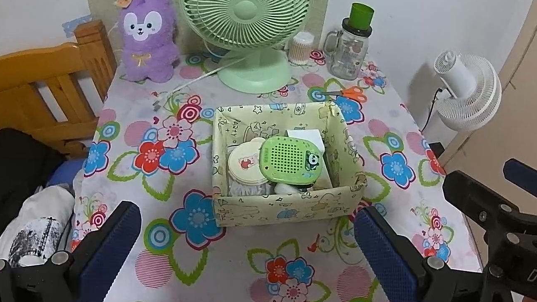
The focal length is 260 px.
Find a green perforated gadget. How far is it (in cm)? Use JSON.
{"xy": [291, 159], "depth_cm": 36.7}
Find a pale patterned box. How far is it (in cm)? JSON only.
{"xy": [287, 208], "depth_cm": 31.2}
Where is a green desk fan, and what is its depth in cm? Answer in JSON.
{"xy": [247, 13], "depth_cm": 36.4}
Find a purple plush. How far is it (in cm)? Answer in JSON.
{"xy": [148, 34], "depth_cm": 49.3}
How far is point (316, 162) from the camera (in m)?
0.367
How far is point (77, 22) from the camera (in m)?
0.506
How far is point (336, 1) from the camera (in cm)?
58.0
